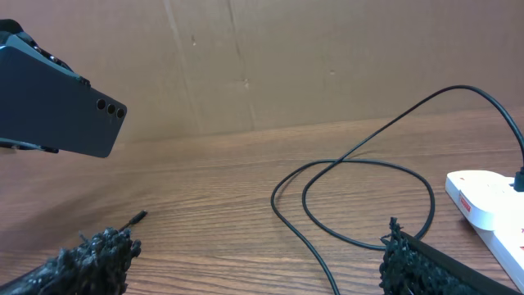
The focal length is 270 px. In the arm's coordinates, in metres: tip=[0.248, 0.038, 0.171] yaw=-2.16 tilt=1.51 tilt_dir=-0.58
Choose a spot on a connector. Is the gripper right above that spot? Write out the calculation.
Connector: pixel (519, 175)
Going straight down, the gripper lands: below the picture
Gap right in the picture ≈ 0.230 m
Gap up in the picture ≈ 0.142 m
Picture right, in the arm's axes = (cos(yaw), sin(yaw)) = (cos(-2.16), sin(-2.16)) = (-0.556, -0.831)
Picture up, in the arm's axes = (-sin(yaw), cos(yaw)) = (0.831, -0.556)
Move = gap right * picture right + gap up * picture up = 0.230 * (-0.556, -0.831) + 0.142 * (0.831, -0.556) = (-0.010, -0.270) m
New position = tip + move = (0.248, 0.038) + (-0.010, -0.270) = (0.238, -0.232) m
Length of the move = sqrt((-0.010)^2 + (-0.270)^2) = 0.270 m
Lined up (within 0.02 m)? 0.270 >= 0.02, so no
